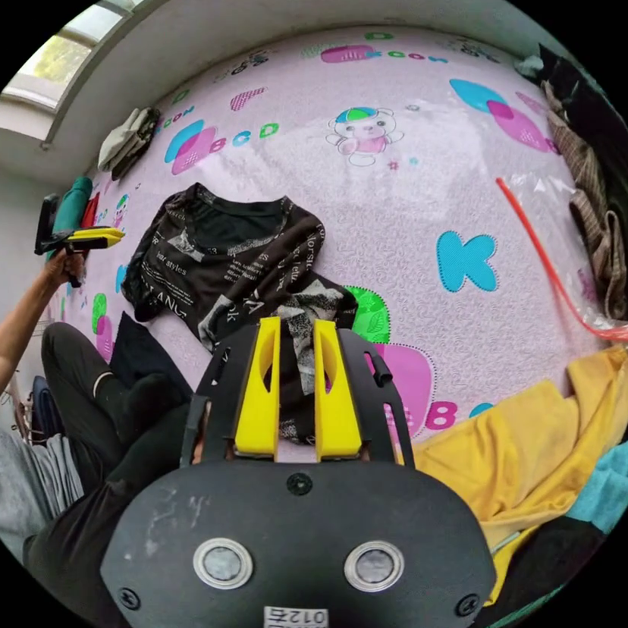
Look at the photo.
The range from the camera to the surface at (x=171, y=316) is 34.7 cm.
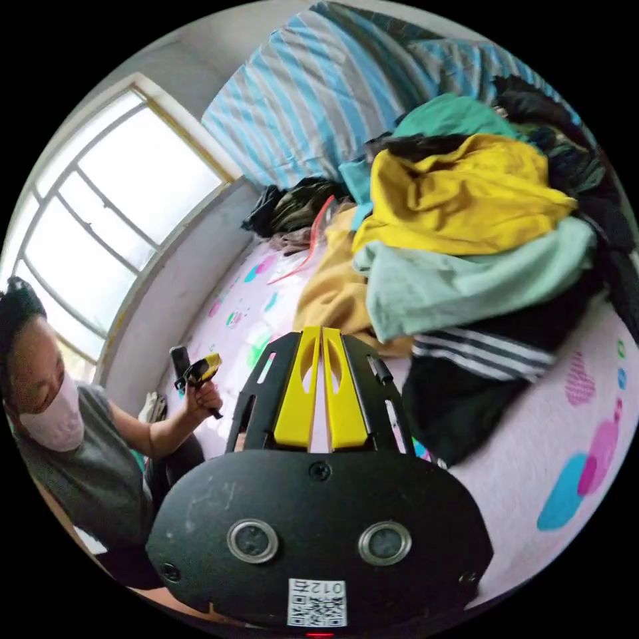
The range from the camera to the surface at (x=266, y=183) is 111.4 cm.
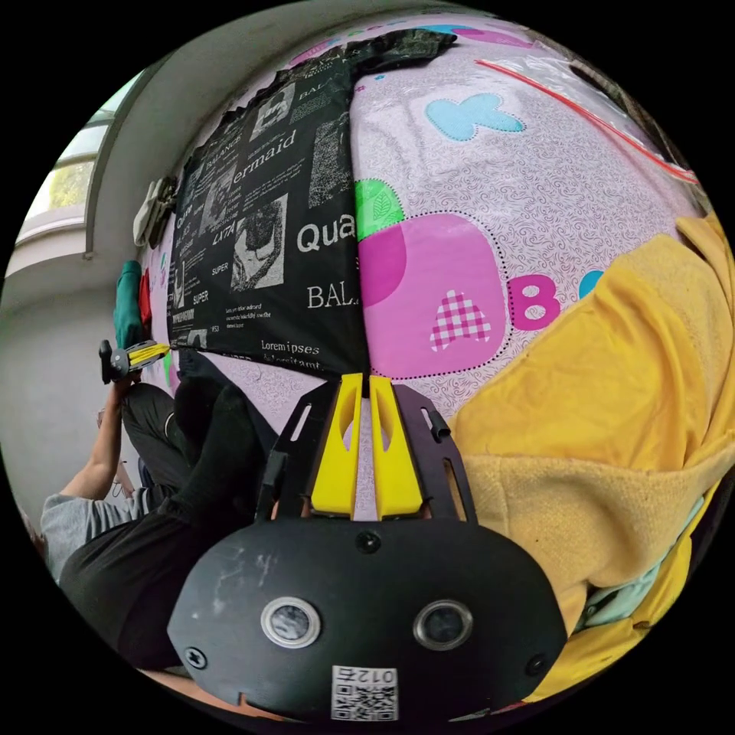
The range from the camera to the surface at (x=329, y=248) is 18.7 cm.
